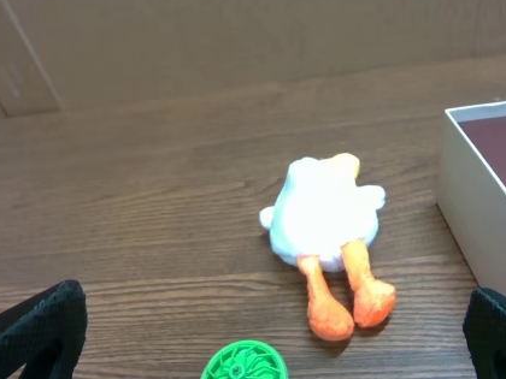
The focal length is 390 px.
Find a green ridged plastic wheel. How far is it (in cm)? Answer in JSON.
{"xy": [248, 360], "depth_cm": 22.5}
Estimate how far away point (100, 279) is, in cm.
32.8
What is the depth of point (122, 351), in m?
0.270
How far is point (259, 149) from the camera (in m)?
0.455
